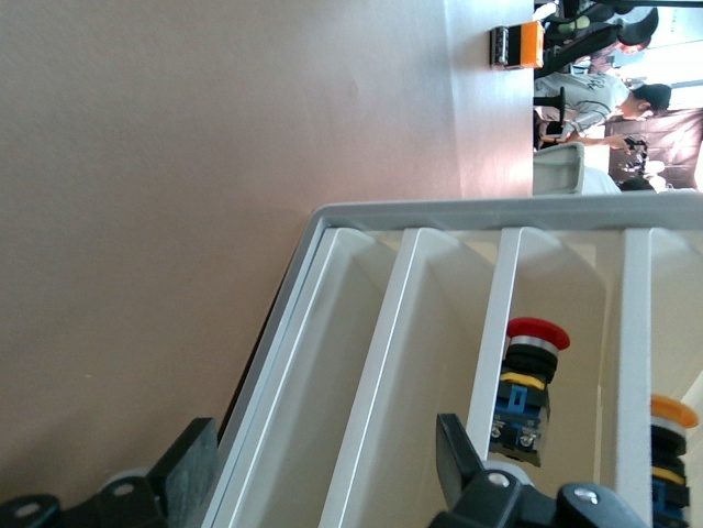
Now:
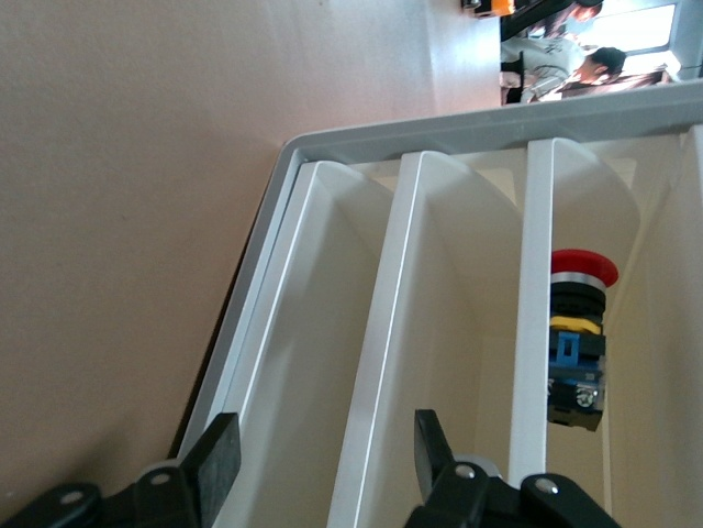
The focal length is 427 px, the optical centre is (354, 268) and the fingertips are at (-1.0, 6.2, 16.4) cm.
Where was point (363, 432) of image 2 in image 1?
[355, 444]
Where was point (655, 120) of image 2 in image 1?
[600, 220]
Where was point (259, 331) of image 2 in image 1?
[283, 363]
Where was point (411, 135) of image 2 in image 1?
[412, 215]
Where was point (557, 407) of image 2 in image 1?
[504, 445]
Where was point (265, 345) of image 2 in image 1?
[286, 375]
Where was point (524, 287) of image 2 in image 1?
[483, 348]
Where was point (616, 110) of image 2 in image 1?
[569, 211]
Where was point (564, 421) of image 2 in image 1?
[514, 456]
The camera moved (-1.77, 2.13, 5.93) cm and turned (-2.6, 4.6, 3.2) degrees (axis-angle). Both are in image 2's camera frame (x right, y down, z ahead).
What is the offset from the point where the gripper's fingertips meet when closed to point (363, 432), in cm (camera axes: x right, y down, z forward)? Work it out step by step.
Match in image 1: (355, 444)
Lens distortion: small
Without the rotation = (355, 444) rotated by (2.6, -4.6, -3.2) degrees = (330, 423)
Shift in x = 330 − 363 = -33 px
Pixels from centre = 330 − 354 = -24 px
Depth = (focal length × move right − pixels from centre × move ahead) / shift = (427 × (-1.77) − (-24) × 5.93) / (-33) = (-755.79 − (-142.32)) / (-33) = -613.47 / (-33) = 18.6 cm
Right of the camera = (x − centre x) × depth / focal length = (363 − 354) × 18.6 / 427 = 0.4 cm
Down from the camera = (y − centre y) × depth / focal length = (432 − 268) × 18.6 / 427 = 7.1 cm
From the fingertips = (right, down, depth) − fingertips = (0.4, 7.1, 18.6) − (-1.0, 6.2, 16.4) = (1.4, 0.9, 2.2) cm
Would closing now pinch that exact spot? no
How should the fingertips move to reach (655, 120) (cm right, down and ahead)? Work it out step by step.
Match in image 1: (600, 220)
Lens distortion: small
Without the rotation = (600, 220) rotated by (2.6, -4.6, -3.2) degrees = (554, 190)
Shift in x = 554 − 655 = -101 px
Pixels from centre = 554 − 354 = 200 px
Depth = (focal length × move right − pixels from centre × move ahead) / shift = (427 × (-1.77) − 200 × 5.93) / (-101) = (-755.79 − 1186) / (-101) = -1941.79 / (-101) = 19.2 cm
Right of the camera = (x − centre x) × depth / focal length = (655 − 354) × 19.2 / 427 = 13.5 cm
Down from the camera = (y − centre y) × depth / focal length = (120 − 268) × 19.2 / 427 = -6.7 cm
From the fingertips = (right, down, depth) − fingertips = (13.5, -6.7, 19.2) − (-1.0, 6.2, 16.4) = (14.5, -12.9, 2.8) cm
Would closing now pinch that exact spot? no
